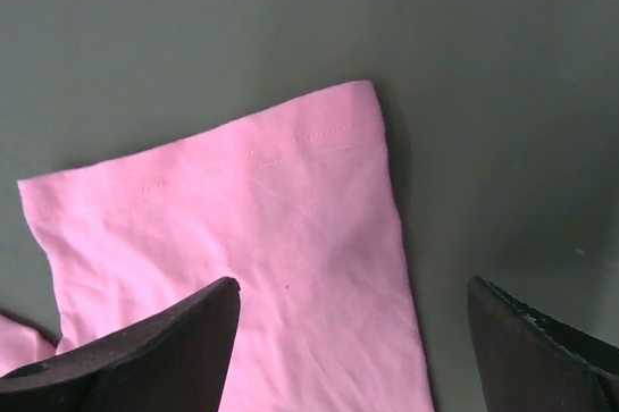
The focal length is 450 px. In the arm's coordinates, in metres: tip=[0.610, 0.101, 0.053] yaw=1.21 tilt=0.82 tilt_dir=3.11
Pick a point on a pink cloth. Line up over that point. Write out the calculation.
Pink cloth: at (274, 200)
Going straight down, the gripper lands at: (370, 274)
Offset right in the picture ~ -0.040 m
Offset up in the picture ~ 0.027 m
Picture right, in the arm's axes = (cos(yaw), sin(yaw)) = (cos(1.21), sin(1.21)) = (0.353, 0.936)
Picture up, in the arm's axes = (-sin(yaw), cos(yaw)) = (-0.936, 0.353)
Move = offset right * picture right + offset up * picture up = -0.040 * (0.353, 0.936) + 0.027 * (-0.936, 0.353) = (-0.039, -0.028) m
New position = tip + move = (0.610, 0.101) + (-0.039, -0.028) = (0.571, 0.073) m
Length of the move = sqrt((-0.039)**2 + (-0.028)**2) = 0.048 m
Lined up before the move (within 0.02 m)? 0.048 >= 0.02, so no
